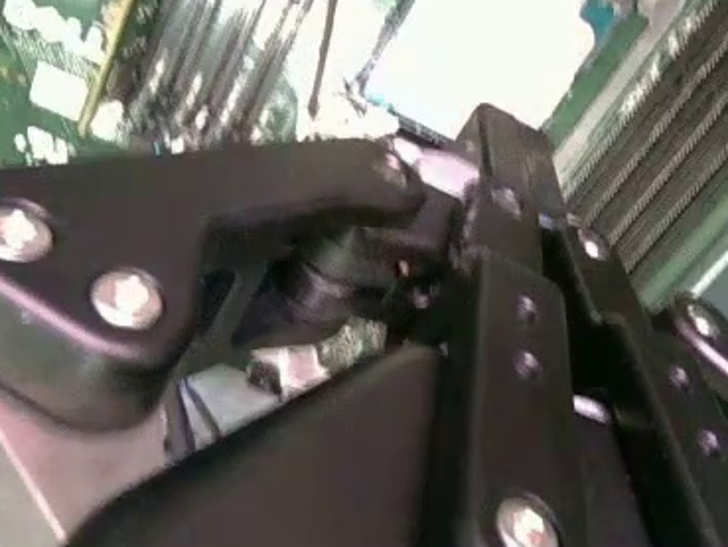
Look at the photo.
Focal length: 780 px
1. Depth reading at the point at x=478, y=267?
Roughly 96mm.
2. The point at x=598, y=206 closer than the point at x=133, y=289? (Y/N)
N.
3. Does the point at x=411, y=115 sit beyond the 130mm mark from the camera? (Y/N)
Y.
